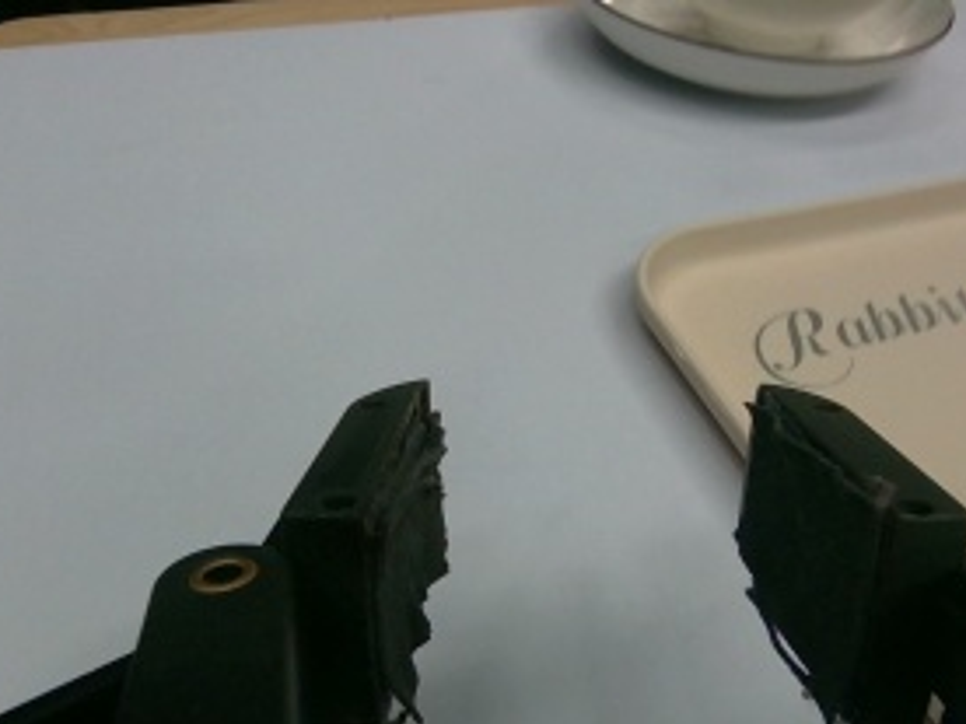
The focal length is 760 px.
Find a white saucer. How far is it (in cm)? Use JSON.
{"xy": [764, 71], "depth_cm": 31.4}
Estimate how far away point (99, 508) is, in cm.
18.2
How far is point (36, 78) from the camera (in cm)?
32.7
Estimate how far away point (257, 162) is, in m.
0.291
